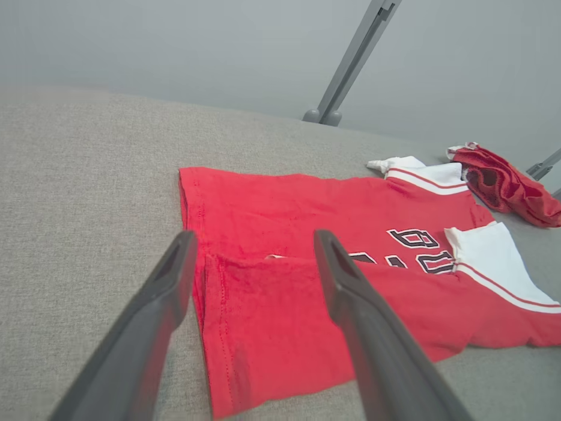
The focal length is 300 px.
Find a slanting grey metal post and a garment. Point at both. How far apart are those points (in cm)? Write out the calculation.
Slanting grey metal post: pixel (384, 5), depth ≈ 60.3 cm
Garment: pixel (509, 191), depth ≈ 42.7 cm
Gap across the image ≈ 40.7 cm
Depth gap = 60.3 - 42.7 = 17.6 cm
Total distance = √(gap across the image² + depth gap²) = √(40.7² + 17.6²) = 44.3 cm
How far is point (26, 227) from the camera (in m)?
0.231
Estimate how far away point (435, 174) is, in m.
0.409
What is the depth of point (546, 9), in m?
0.655
